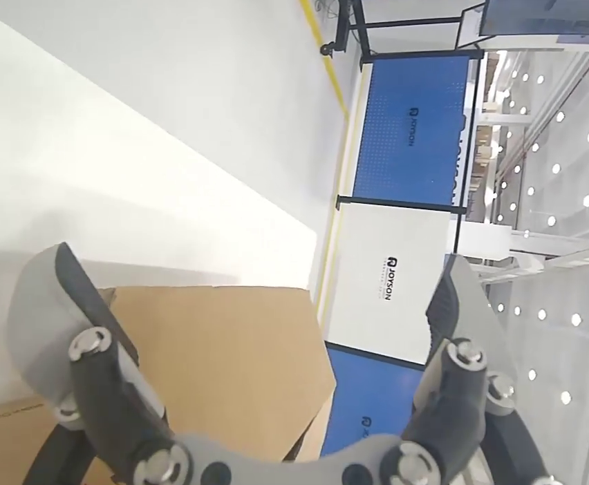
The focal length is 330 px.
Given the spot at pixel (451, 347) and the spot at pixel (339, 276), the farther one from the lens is the spot at pixel (339, 276).
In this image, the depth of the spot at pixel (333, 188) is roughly 118.9 inches.
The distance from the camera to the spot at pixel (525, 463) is 2.8 inches.
